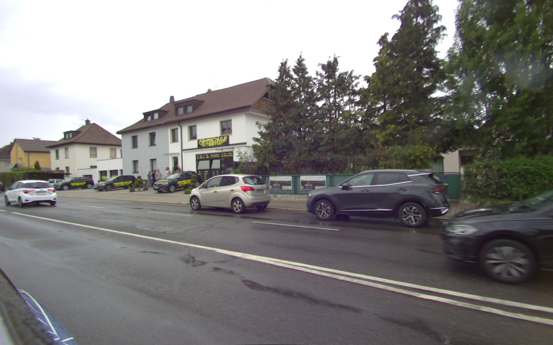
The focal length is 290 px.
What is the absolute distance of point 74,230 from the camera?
8294mm

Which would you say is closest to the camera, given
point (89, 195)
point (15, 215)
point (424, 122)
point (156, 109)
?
point (15, 215)

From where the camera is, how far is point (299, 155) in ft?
48.9

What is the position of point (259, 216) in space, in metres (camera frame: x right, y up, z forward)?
(-0.47, -1.62, 10.66)

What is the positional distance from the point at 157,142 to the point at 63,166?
961 inches

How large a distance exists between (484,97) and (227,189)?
995 centimetres

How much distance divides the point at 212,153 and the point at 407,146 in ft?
58.2

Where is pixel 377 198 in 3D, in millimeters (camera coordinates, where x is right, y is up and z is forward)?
(3140, -785, 8573)

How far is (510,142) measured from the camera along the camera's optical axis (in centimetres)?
1012

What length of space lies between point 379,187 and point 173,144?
81.8 feet

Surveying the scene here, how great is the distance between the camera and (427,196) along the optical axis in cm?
781

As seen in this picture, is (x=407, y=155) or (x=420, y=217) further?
(x=407, y=155)

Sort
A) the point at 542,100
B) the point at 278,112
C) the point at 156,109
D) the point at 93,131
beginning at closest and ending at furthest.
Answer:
the point at 542,100
the point at 278,112
the point at 156,109
the point at 93,131

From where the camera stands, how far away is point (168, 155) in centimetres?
2989

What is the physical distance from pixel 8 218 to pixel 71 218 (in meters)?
2.69

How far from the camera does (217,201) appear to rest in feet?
40.3

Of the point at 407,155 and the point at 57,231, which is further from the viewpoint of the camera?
the point at 407,155

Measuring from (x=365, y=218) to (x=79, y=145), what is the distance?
46.7 metres

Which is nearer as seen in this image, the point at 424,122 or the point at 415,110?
the point at 415,110

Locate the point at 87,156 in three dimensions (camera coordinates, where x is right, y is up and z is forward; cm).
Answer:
(-2821, 228, 4381)

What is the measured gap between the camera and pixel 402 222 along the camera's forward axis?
829 centimetres

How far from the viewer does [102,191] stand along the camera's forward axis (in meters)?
28.6

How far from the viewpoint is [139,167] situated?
32.9 metres
